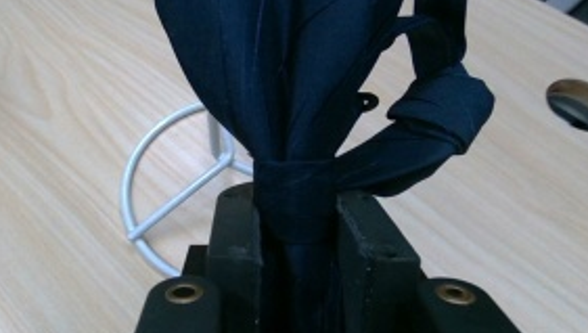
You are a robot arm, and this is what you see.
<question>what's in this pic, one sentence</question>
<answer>A black gripper is holding a bunched-up piece of dark blue fabric over a light wood-grain table, with a round metal wire stand behind it.</answer>
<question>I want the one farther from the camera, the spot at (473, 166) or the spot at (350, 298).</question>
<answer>the spot at (473, 166)</answer>
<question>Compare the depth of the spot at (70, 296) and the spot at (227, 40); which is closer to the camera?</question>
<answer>the spot at (227, 40)</answer>
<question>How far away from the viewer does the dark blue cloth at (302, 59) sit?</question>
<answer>~90 mm</answer>
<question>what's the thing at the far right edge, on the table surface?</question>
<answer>a round hole in the tabletop</answer>
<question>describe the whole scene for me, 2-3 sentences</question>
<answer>The wrist camera looks down at a light wood-grain tabletop, with two black gripper fingers at the bottom of the frame. Dark fabric is gathered between the fingers, fanning out above them with a loop of it off to the right. A silver-white wire stand with a round frame sits on the table to the left, and there's a round hole in the table at the right.</answer>
